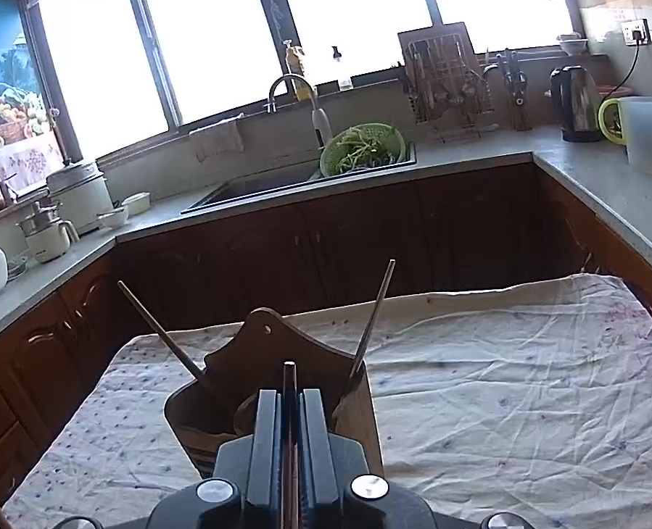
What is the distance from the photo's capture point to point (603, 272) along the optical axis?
752 mm

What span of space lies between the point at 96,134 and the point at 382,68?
5.093ft

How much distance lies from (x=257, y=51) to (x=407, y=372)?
1.818 metres

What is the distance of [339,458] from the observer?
0.301 ft

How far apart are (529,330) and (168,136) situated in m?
1.962

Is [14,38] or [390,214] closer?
[390,214]

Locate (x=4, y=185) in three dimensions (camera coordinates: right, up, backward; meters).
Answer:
(-1.407, 0.372, -1.584)

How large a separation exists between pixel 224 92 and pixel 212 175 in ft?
1.408

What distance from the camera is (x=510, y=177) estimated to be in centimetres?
119.3

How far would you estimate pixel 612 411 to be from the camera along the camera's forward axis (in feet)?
1.164

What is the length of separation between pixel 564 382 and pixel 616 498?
0.159 metres

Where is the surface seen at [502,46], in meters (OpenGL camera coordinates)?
(0.774, 0.937, -1.656)

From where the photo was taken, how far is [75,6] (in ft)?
6.126

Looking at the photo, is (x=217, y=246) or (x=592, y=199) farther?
(x=217, y=246)

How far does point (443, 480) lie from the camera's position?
1.157ft

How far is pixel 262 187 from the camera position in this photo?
169.9 centimetres

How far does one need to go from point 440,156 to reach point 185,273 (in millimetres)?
944

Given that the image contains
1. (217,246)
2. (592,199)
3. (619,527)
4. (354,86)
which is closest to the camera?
(619,527)

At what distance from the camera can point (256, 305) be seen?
4.993 ft

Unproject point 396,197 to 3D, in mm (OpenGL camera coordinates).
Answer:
(206, 195, -1284)

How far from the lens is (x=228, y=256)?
4.791 ft

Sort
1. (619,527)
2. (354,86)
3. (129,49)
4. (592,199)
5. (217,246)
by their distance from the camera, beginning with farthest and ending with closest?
(129,49) > (354,86) > (217,246) > (592,199) > (619,527)

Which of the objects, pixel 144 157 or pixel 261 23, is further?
pixel 144 157
